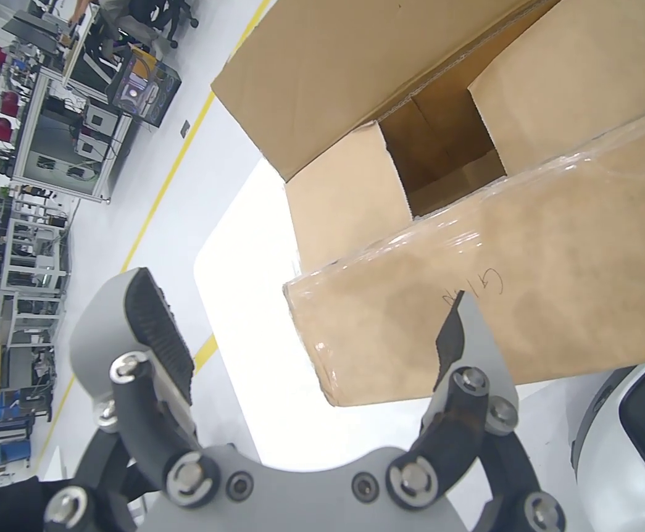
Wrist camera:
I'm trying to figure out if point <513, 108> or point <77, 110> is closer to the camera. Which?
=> Looks like point <513, 108>.
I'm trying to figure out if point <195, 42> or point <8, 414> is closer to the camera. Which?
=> Looks like point <195, 42>.
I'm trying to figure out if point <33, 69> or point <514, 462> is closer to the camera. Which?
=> Looks like point <514, 462>.
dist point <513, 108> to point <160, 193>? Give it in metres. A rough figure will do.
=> ~2.6 meters
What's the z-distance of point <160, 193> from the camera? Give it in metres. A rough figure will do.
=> Looks like 2.4 meters.
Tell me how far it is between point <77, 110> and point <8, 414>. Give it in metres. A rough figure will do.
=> My estimate is 4.5 meters.
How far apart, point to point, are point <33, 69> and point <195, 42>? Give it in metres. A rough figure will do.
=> Roughly 1.4 meters.
